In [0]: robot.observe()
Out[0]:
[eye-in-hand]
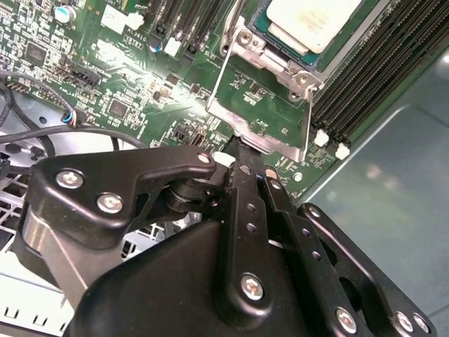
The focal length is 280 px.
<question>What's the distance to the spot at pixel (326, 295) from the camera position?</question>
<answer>Its depth is about 7.0 centimetres.</answer>
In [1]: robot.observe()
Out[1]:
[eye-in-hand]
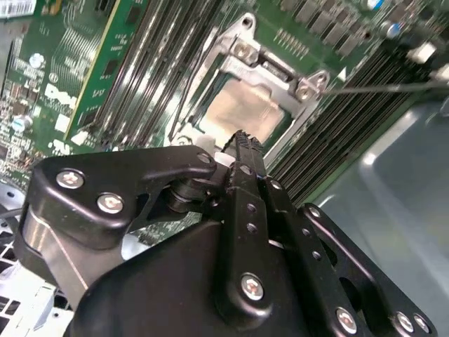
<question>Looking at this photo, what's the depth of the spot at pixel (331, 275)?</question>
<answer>The camera is 7.9 centimetres from the spot at pixel (331, 275).</answer>
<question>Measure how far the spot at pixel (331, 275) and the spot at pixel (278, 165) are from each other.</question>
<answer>Around 12.8 centimetres.</answer>
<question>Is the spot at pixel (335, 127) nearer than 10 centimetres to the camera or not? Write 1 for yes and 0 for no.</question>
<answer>0</answer>
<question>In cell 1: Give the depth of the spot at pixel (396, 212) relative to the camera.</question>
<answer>The camera is 15.9 centimetres from the spot at pixel (396, 212).</answer>
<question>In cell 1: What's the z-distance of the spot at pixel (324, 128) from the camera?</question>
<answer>Looks like 18.7 centimetres.</answer>
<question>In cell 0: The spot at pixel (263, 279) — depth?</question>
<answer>Maybe 6.6 centimetres.</answer>
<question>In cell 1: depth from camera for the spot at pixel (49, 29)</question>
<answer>15.3 centimetres from the camera.</answer>
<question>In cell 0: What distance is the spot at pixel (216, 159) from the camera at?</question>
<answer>13.6 centimetres.</answer>
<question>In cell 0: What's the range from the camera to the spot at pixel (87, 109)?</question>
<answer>Around 19.6 centimetres.</answer>
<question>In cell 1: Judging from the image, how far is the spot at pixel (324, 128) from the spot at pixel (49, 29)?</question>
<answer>Approximately 17.6 centimetres.</answer>
